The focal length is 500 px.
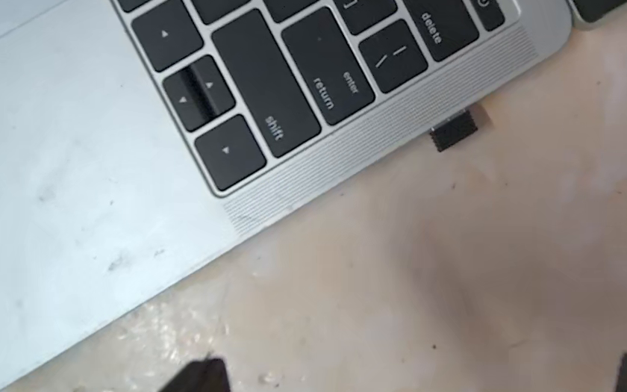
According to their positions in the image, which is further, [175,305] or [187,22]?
[175,305]

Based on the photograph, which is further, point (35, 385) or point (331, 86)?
point (35, 385)

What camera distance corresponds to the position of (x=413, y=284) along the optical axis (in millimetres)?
162

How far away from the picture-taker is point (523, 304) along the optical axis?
158 mm

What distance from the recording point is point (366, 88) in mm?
148

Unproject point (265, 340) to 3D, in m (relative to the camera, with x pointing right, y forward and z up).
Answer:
(-0.013, 0.171, -0.041)

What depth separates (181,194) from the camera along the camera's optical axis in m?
0.16

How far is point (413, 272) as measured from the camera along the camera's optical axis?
0.16 metres

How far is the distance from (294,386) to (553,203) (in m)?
0.10

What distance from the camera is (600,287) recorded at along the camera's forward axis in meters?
0.15

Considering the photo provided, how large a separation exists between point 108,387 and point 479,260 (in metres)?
0.12

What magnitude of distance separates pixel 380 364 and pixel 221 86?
0.309 feet

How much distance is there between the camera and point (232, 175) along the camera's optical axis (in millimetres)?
157

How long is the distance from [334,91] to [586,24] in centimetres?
7.9

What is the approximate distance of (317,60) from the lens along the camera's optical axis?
0.15m

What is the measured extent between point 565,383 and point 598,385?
11 mm

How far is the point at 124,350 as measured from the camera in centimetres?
17.8

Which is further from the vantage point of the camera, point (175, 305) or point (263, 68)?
point (175, 305)

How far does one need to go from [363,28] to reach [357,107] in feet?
0.07

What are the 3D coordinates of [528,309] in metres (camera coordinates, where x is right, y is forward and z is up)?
(0.069, 0.158, -0.034)

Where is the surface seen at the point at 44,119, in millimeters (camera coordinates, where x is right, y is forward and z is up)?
(-76, 164, 23)
